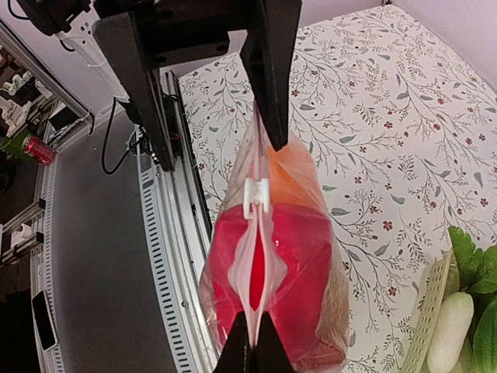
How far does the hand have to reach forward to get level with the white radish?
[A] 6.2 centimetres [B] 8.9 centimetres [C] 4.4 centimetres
B
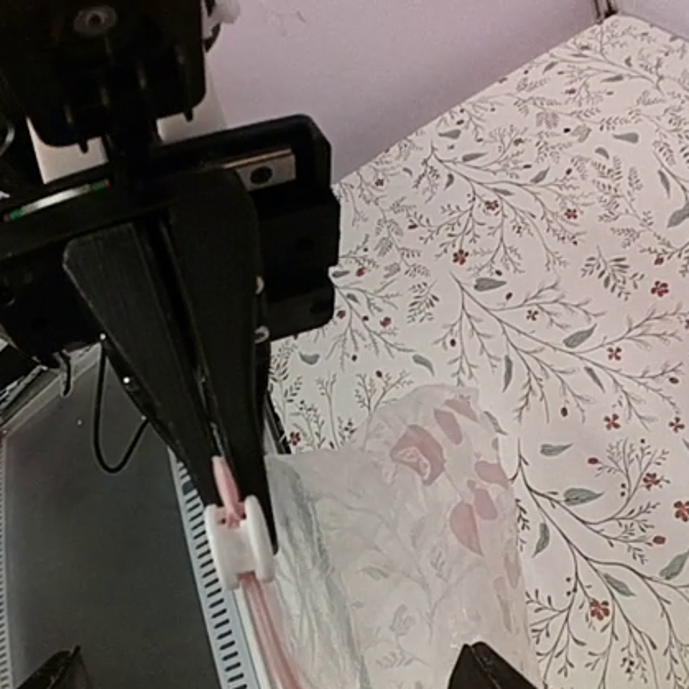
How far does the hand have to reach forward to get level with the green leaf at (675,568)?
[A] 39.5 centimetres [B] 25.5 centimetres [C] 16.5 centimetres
C
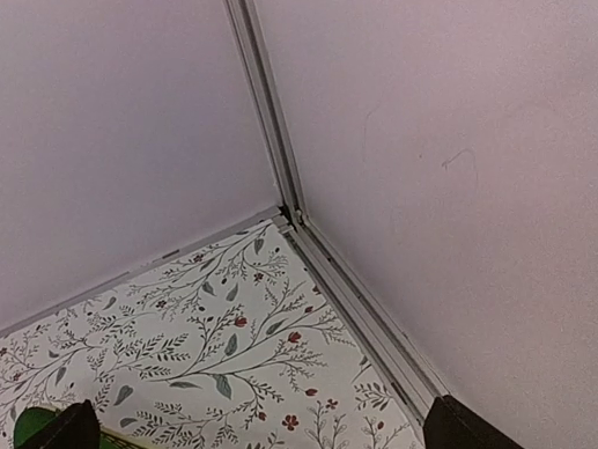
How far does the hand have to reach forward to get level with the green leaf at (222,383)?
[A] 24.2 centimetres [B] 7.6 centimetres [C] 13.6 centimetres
A
